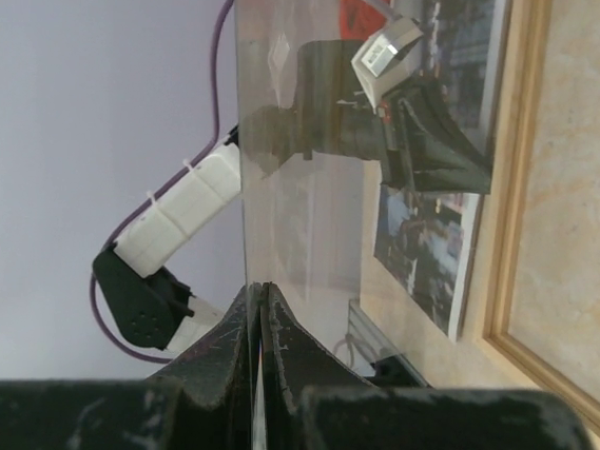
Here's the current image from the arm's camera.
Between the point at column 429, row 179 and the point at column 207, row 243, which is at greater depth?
The point at column 207, row 243, I'd say.
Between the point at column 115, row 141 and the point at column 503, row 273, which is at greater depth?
The point at column 115, row 141, I'd say.
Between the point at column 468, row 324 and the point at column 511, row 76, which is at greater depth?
The point at column 468, row 324, I'd say.
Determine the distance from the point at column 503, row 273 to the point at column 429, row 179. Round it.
It comes to 11 centimetres.
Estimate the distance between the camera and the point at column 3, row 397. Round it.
Roughly 3 centimetres.
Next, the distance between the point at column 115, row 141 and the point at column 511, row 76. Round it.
roughly 67 centimetres
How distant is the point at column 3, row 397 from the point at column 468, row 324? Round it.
Roughly 50 centimetres in a straight line.
